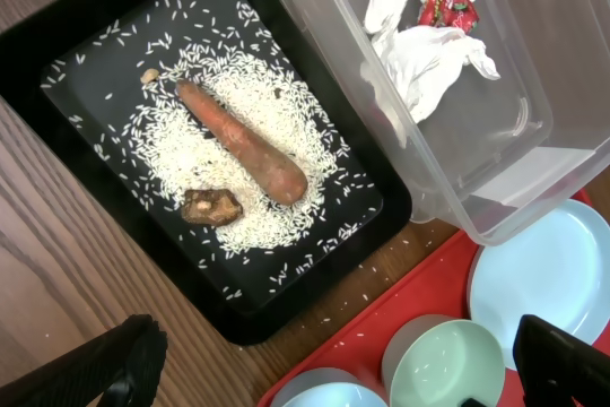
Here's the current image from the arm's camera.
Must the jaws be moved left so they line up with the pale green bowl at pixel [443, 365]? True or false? False
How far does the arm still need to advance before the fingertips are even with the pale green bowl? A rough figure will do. 19 cm
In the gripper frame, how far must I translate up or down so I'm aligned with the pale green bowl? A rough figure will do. 23 cm down
